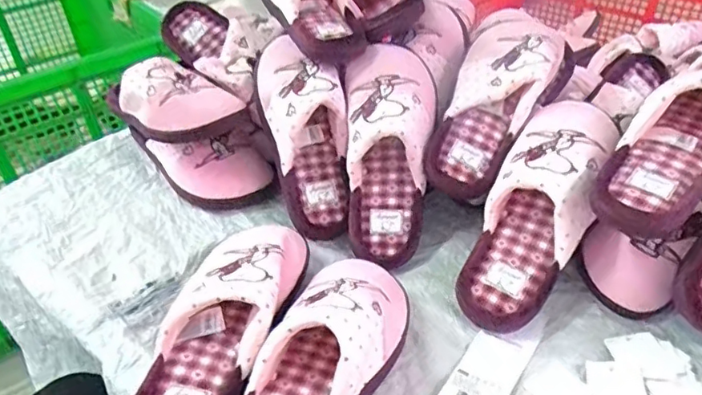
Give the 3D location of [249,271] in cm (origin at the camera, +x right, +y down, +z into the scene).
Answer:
(-8.8, 6.4, 48.7)

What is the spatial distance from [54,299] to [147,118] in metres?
0.21

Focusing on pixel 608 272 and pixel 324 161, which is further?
pixel 324 161

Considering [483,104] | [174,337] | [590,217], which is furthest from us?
[483,104]

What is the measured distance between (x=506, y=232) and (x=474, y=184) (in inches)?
2.27

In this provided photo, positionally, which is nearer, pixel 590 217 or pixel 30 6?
pixel 590 217

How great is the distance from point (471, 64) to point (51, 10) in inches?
52.15

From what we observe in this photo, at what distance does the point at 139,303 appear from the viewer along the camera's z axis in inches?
20.99

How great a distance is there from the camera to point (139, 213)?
25.01 inches

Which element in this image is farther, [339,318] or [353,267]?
[353,267]

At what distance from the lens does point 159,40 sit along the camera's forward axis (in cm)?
99.4

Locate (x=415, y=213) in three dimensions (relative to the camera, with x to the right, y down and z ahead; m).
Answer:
(0.068, 0.016, 0.590)

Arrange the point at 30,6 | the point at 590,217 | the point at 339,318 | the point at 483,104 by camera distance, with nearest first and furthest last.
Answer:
the point at 339,318 < the point at 590,217 < the point at 483,104 < the point at 30,6

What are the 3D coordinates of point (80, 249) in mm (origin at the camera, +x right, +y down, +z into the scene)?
(-285, 54, 593)

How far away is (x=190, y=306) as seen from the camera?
458mm

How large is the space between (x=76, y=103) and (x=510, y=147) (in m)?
0.76

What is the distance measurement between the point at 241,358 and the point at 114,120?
0.70 meters

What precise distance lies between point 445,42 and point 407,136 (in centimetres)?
17.6

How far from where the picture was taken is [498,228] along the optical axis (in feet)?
1.78

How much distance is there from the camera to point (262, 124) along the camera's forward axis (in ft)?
2.13

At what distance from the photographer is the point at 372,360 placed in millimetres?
444

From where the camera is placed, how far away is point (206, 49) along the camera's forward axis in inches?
28.70

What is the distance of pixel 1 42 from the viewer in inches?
59.29
